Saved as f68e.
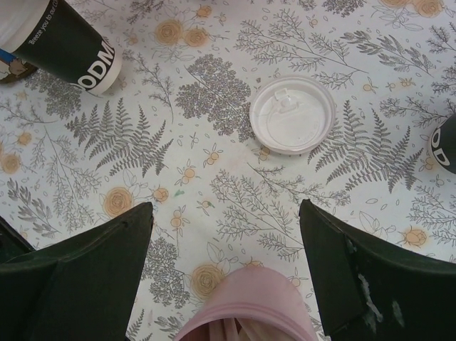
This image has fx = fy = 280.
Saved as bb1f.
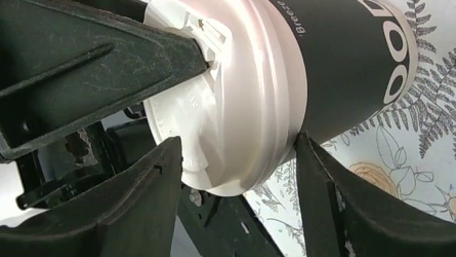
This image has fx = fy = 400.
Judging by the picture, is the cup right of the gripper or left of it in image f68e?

left

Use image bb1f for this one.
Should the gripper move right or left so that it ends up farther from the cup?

left

